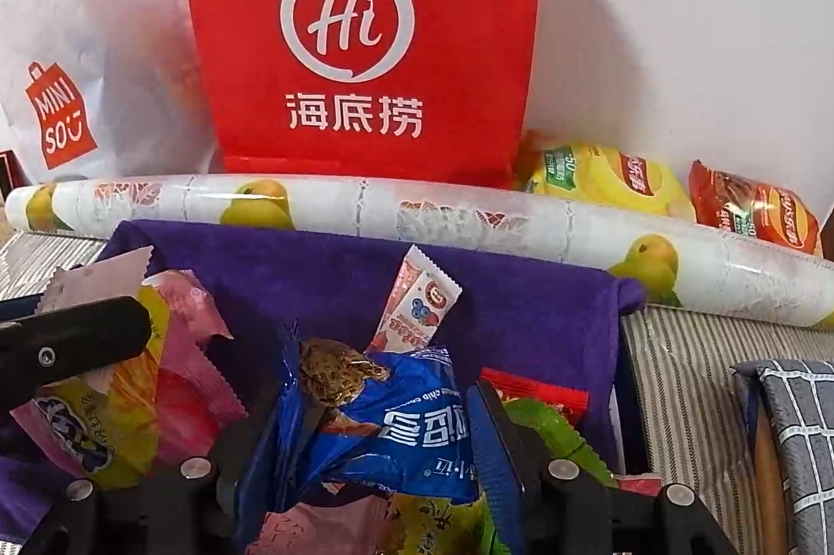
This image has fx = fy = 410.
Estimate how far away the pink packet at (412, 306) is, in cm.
20.9
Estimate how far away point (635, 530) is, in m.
0.059
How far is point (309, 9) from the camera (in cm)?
20.5
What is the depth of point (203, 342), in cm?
18.3
